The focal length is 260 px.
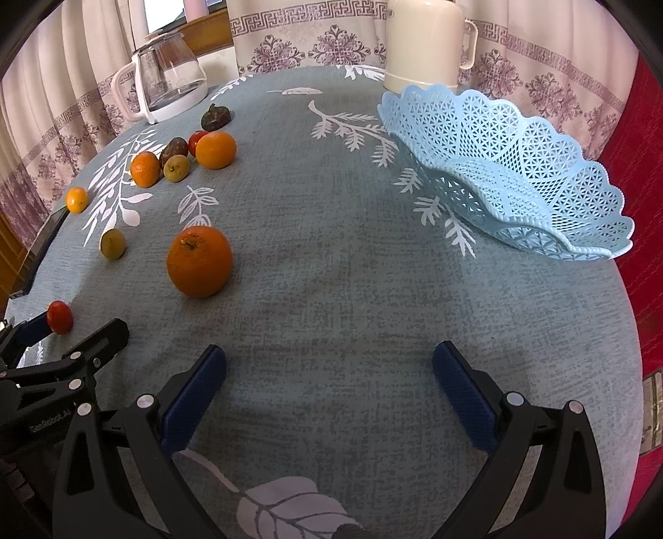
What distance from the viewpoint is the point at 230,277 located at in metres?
0.138

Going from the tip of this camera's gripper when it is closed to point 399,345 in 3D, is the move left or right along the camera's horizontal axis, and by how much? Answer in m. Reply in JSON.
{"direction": "right", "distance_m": 0.031}

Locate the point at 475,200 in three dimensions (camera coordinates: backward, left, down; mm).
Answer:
(-96, -64, -32)

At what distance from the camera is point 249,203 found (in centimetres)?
17.5

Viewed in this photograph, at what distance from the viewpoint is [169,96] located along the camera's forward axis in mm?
353

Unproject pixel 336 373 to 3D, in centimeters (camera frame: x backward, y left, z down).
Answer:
(-10.5, -0.3, 4.3)

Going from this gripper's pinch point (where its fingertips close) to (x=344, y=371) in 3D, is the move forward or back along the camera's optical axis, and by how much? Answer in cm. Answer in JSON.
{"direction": "back", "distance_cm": 2.4}

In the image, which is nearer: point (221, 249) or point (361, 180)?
point (221, 249)

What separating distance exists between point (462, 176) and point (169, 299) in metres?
0.167

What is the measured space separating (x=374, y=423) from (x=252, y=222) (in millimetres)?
140

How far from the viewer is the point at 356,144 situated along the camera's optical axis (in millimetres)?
212

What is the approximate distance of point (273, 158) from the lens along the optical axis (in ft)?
0.687

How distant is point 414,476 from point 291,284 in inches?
4.35

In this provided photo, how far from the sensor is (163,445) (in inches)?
1.94

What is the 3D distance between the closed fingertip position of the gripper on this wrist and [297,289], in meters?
0.033

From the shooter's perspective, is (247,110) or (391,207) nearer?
(391,207)

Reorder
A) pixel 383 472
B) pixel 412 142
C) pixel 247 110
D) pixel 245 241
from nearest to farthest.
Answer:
pixel 383 472, pixel 245 241, pixel 412 142, pixel 247 110

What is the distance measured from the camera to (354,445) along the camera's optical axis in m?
0.087

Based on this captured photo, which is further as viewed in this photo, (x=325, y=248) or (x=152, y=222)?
(x=152, y=222)

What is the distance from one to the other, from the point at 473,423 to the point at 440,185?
105 millimetres

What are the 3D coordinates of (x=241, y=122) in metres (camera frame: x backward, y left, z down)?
(-0.272, 0.112, -0.193)

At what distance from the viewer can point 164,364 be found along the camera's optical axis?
0.108 meters

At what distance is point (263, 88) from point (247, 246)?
0.378 m

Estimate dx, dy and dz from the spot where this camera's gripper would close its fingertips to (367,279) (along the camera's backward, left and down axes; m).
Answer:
(-0.002, -0.019, -0.033)

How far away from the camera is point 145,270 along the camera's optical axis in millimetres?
147

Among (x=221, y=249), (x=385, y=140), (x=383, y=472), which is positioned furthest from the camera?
(x=385, y=140)

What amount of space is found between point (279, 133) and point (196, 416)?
25.9 centimetres
